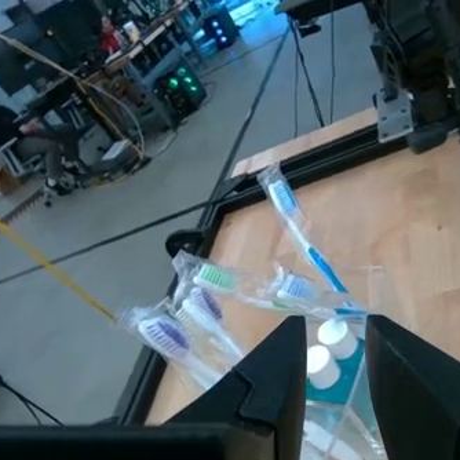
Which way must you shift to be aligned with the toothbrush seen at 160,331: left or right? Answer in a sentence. To bring the tool in line with the toothbrush seen at 160,331, nudge it left.
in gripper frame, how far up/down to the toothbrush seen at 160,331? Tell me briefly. Move the gripper 3.4 in down.
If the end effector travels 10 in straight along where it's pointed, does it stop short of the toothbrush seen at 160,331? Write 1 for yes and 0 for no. 0
